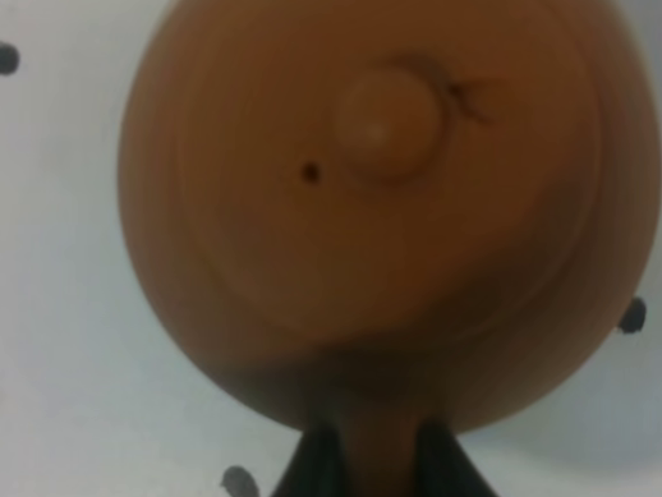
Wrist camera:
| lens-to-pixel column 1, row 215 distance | 17.4 centimeters. |
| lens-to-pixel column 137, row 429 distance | 17.2 centimeters. |
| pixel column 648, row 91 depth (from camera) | 15.9 centimeters. |
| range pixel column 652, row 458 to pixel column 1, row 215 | 14.9 centimeters. |
